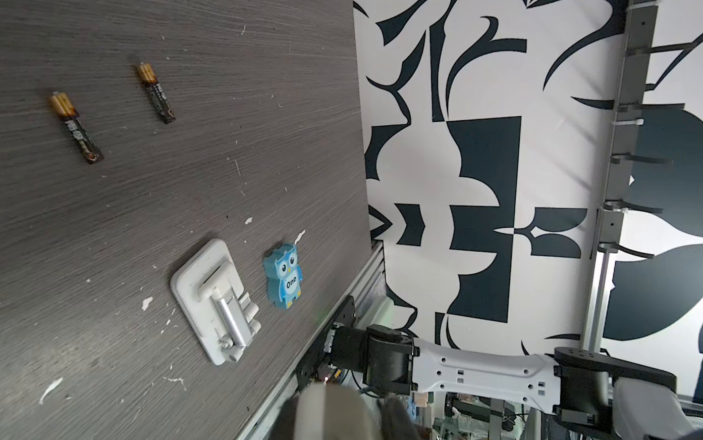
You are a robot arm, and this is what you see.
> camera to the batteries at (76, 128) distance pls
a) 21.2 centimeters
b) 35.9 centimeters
a) 21.2 centimeters
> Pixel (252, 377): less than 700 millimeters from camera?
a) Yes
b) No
a) Yes
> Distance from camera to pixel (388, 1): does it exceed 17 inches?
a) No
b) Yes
b) Yes
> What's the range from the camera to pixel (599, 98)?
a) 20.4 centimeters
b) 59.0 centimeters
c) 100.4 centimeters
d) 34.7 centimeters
b) 59.0 centimeters
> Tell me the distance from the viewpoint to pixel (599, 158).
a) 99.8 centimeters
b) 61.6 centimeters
b) 61.6 centimeters
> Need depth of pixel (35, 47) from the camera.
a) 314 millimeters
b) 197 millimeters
b) 197 millimeters
